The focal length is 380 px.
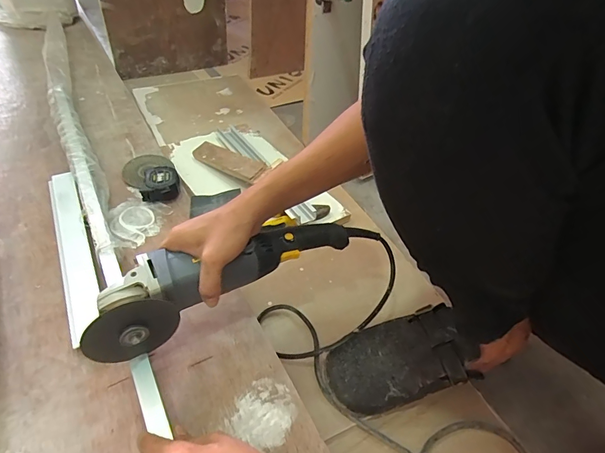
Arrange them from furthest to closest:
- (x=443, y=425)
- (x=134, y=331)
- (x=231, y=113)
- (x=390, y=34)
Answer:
(x=231, y=113) > (x=443, y=425) > (x=134, y=331) > (x=390, y=34)

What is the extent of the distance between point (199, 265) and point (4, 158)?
2.020ft

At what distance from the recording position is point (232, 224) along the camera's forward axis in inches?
16.35

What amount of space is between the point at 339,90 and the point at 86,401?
0.75 m

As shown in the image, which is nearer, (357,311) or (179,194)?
(357,311)

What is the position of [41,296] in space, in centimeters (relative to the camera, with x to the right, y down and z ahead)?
(-37.3, 10.0, 50.4)

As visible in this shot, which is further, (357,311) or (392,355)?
(357,311)

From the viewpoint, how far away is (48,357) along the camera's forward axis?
1.454ft

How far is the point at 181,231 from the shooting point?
1.419 feet

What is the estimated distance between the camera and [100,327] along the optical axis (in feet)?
1.14

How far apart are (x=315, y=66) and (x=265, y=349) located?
602 mm

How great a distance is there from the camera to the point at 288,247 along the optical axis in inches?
19.52

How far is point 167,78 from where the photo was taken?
3.739 feet

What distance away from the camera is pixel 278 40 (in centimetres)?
114.2

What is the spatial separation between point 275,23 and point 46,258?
883 millimetres

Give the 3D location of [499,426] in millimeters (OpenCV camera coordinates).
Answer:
(253, 260, 500)

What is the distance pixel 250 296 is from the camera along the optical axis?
1.941 feet

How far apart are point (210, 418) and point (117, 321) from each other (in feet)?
0.52

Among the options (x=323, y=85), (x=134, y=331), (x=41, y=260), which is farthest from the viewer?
(x=323, y=85)

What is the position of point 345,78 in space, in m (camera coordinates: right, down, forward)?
(0.090, -0.325, 0.847)

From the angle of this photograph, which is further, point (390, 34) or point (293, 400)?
point (293, 400)

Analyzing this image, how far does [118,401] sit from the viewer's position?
416 millimetres

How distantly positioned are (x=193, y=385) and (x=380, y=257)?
1.235 feet
